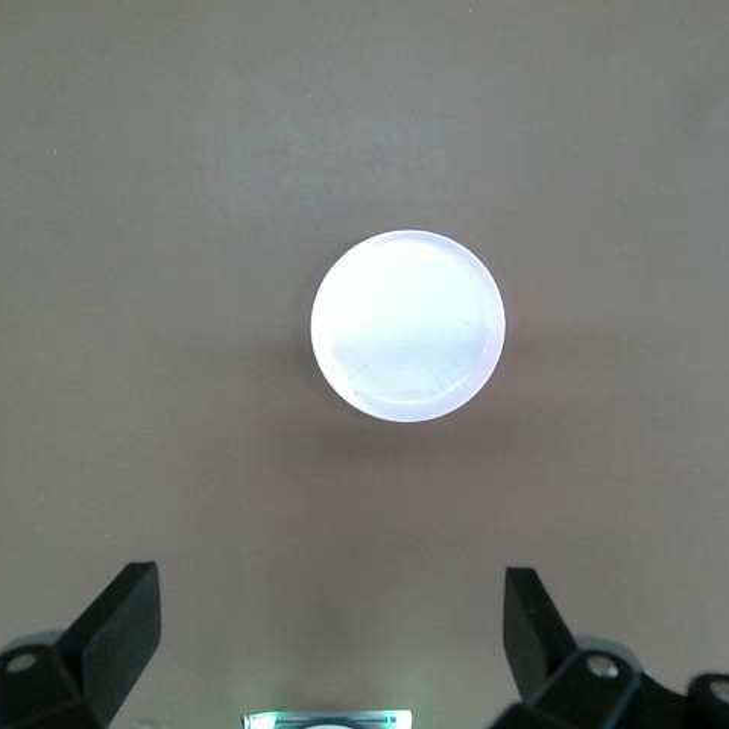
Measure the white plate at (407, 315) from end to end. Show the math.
True size ≈ 18.4 cm
Endpoints: (312, 326), (504, 326)
Size in the image = 504 − 312 = 192 px
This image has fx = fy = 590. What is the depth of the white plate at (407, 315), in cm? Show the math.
Depth = focal length × true size ÷ size in the image = 590 × 18.4 ÷ 192 = 56.5 cm
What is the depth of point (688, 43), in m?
0.520
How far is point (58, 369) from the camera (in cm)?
58.5
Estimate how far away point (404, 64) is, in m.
0.524
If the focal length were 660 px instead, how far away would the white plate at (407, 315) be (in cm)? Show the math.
Depth = focal length × true size ÷ size in the image = 660 × 18.4 ÷ 192 = 63.2 cm
